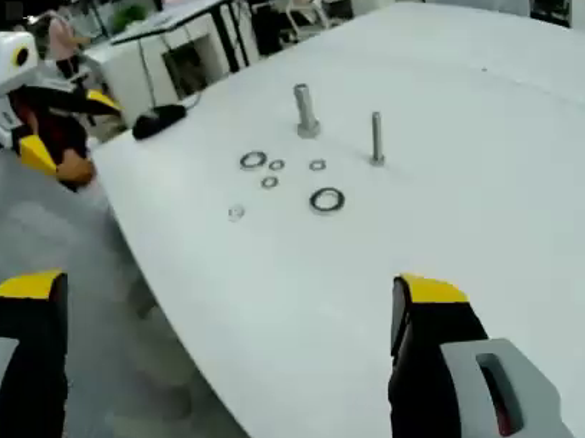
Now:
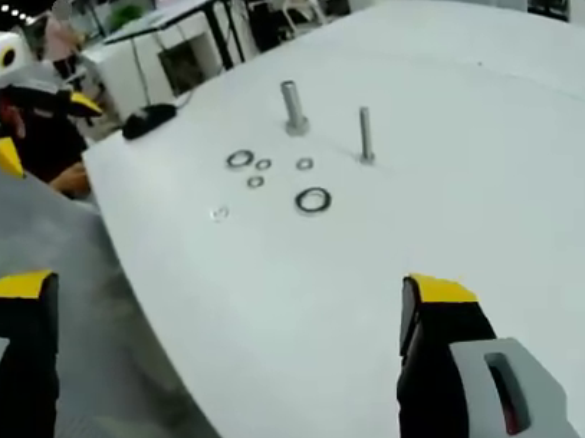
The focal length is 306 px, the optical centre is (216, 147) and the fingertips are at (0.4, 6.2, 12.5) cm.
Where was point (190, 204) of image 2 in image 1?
[204, 204]
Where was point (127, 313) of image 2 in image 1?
[141, 312]
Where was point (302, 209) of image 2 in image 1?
[317, 209]
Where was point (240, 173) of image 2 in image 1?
[254, 173]
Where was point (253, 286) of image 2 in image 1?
[270, 282]
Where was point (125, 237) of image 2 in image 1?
[140, 236]
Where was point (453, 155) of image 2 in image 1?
[460, 158]
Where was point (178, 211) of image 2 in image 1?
[193, 211]
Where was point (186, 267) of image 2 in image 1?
[202, 265]
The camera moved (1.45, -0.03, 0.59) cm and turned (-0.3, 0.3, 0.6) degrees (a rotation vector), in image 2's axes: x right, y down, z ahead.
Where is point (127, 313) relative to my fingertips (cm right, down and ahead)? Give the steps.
Same point in image 1: (141, 312)
Lens distortion: too large to triangulate
Estimated depth ≈ 23.7 cm
Right of the camera ≈ -8.1 cm
Down from the camera ≈ 15.0 cm
From the fingertips = (right, down, depth) − fingertips = (-8.1, 15.0, 23.7) − (0.4, 6.2, 12.5) = (-8.5, 8.8, 11.2) cm
Would closing now pinch that exact spot? no
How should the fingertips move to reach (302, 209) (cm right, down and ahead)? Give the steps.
Same point in image 1: (317, 209)
Lens distortion: too large to triangulate
Estimated depth ≈ 26.6 cm
Right of the camera ≈ 7.8 cm
Down from the camera ≈ 5.7 cm
From the fingertips = (right, down, depth) − fingertips = (7.8, 5.7, 26.6) − (0.4, 6.2, 12.5) = (7.4, -0.5, 14.1) cm
Would closing now pinch that exact spot? no
